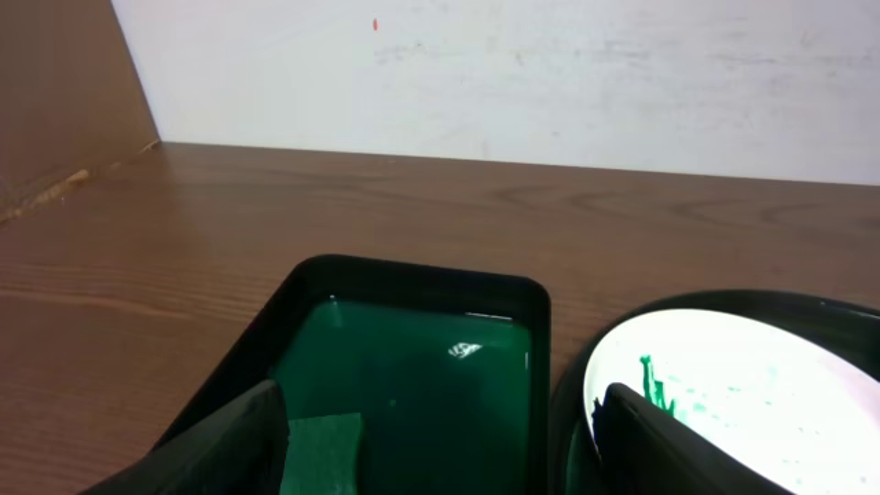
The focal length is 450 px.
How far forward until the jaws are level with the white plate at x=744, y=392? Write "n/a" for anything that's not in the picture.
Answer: 14.2 centimeters
